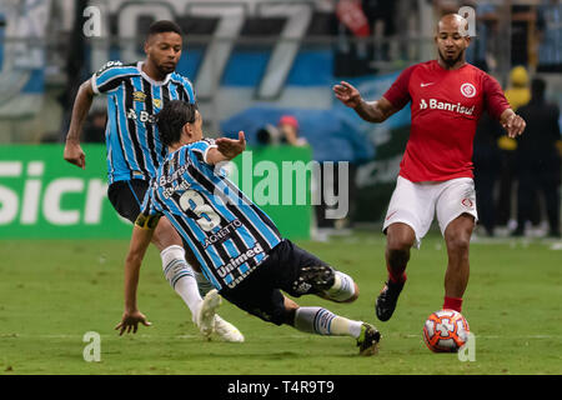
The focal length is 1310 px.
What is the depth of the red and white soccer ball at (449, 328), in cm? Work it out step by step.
Edge pixels: (422, 331), (470, 331)
Actual span ≈ 30.5 cm
Apparent span = 470 - 422 = 48 px
Distance = focal length × actual span / apparent span = 1310 × 30.5 / 48 = 832.4 cm
